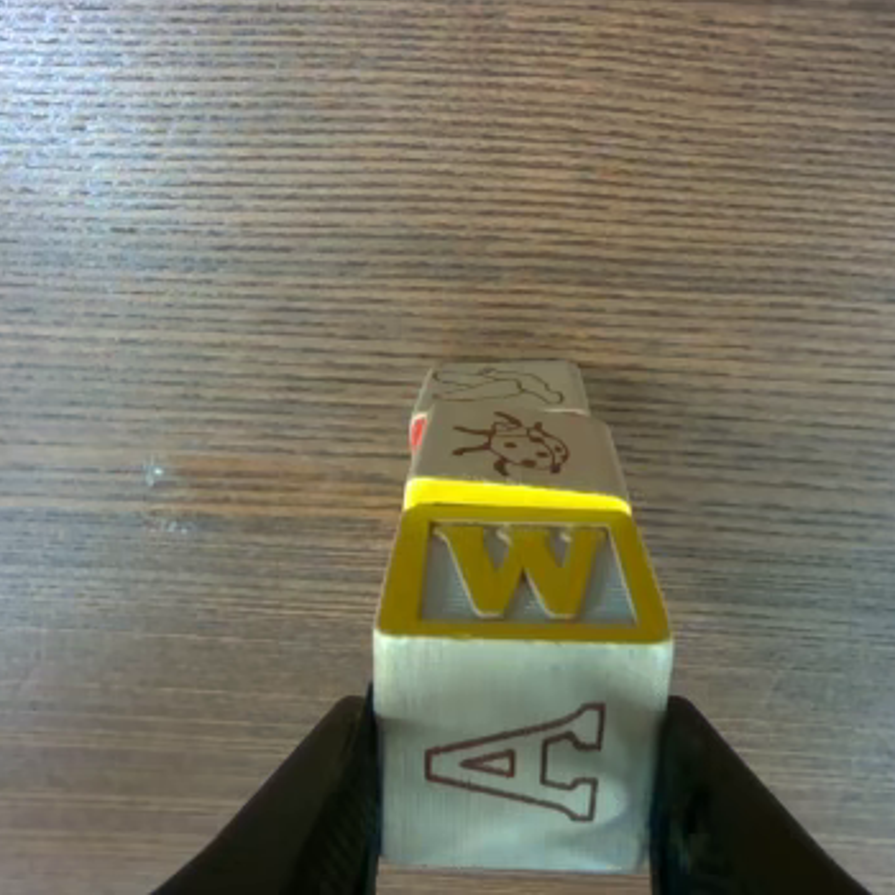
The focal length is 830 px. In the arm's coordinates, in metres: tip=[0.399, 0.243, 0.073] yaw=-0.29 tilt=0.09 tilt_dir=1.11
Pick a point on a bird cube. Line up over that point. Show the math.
Bird cube: at (492, 384)
Where the gripper would land: (515, 736)
Offset right in the picture ≈ -0.004 m
Offset up in the picture ≈ 0.022 m
Picture right, in the arm's axes = (cos(yaw), sin(yaw)) = (cos(-0.29), sin(-0.29)) = (0.958, -0.286)
Picture up, in the arm's axes = (-sin(yaw), cos(yaw)) = (0.286, 0.958)
Move = offset right × picture right + offset up × picture up = -0.004 × (0.958, -0.286) + 0.022 × (0.286, 0.958) = (0.002, 0.022) m
Target = tip + move = (0.399, 0.243) + (0.002, 0.022) = (0.401, 0.265) m
Distance to move = √(0.002² + 0.022²) = 0.022 m
Lined up before the move (within 0.02 m)? 0.022 ≥ 0.02, so no
